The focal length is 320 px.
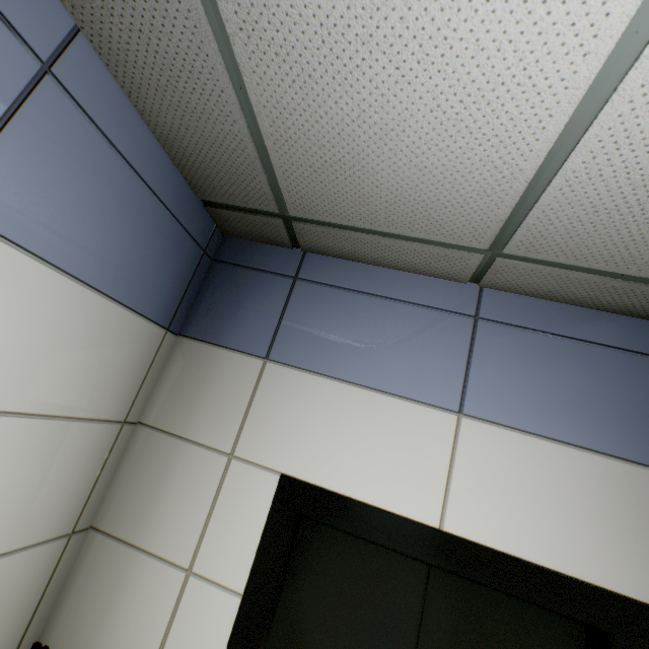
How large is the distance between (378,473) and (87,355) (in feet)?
4.41

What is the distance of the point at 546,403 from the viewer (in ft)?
4.91

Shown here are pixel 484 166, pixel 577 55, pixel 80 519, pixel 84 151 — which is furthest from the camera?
pixel 80 519

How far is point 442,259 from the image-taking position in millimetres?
1595

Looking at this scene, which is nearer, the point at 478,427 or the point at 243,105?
the point at 243,105

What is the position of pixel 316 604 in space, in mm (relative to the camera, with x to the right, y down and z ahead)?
(-34, 1238, 1433)

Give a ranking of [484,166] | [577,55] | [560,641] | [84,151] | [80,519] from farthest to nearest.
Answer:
1. [80,519]
2. [560,641]
3. [84,151]
4. [484,166]
5. [577,55]

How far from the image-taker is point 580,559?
129cm

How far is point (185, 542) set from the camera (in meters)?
1.49

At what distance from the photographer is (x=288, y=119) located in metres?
1.11

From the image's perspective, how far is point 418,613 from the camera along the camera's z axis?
1380mm

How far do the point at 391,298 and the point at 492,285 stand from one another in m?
0.51

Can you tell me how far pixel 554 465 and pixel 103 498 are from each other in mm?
2103

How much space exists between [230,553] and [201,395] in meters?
0.73

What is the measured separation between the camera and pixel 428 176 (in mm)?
1160

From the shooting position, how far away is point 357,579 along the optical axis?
1446 mm

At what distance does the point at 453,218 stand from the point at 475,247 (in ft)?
0.76

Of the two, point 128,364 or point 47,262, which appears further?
point 128,364

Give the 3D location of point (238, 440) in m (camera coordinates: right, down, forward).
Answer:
(-0.42, 0.58, 1.61)

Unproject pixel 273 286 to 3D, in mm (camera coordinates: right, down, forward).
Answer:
(-297, -220, 1881)

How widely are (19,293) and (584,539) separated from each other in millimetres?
2262

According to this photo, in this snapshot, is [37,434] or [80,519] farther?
[80,519]

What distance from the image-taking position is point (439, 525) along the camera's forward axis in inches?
54.6
